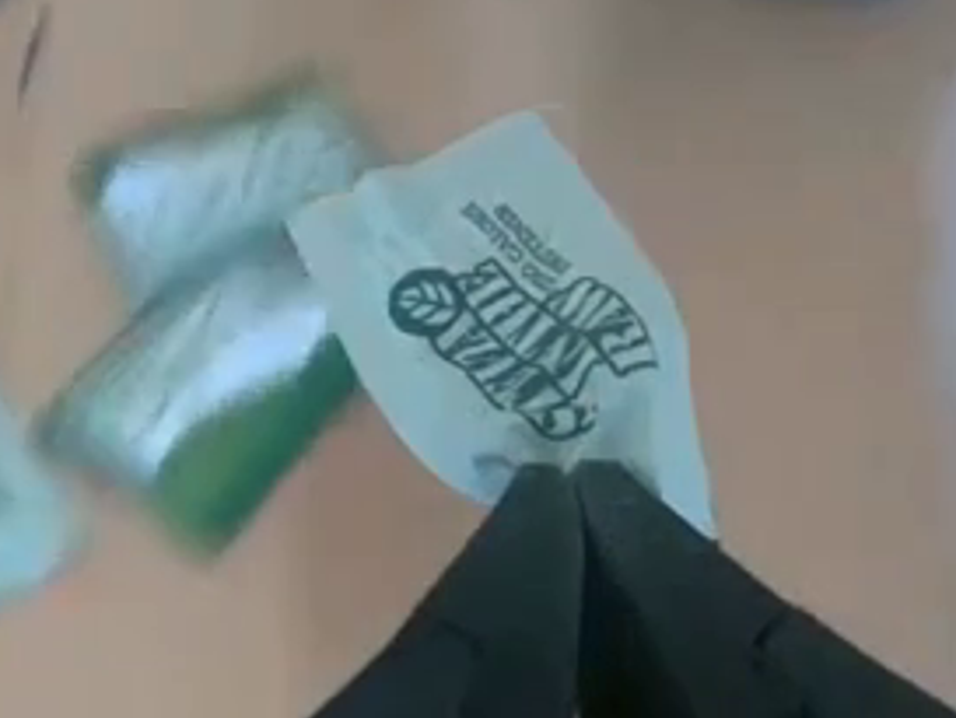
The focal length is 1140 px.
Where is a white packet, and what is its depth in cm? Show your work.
Position in the image: (509, 327)
Edges: (396, 430), (666, 288)
Size in pixels = √((666 − 396)² + (430 − 288)²) = 305 px
Real size ≈ 3.3 cm
Distance from the camera = focal length × real size / size in pixels = 1140 × 3.3 / 305 = 12.3 cm
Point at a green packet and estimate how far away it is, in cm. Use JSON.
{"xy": [211, 394], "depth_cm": 18.6}
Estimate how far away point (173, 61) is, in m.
0.234
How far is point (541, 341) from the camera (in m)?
0.123
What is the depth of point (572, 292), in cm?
12.6
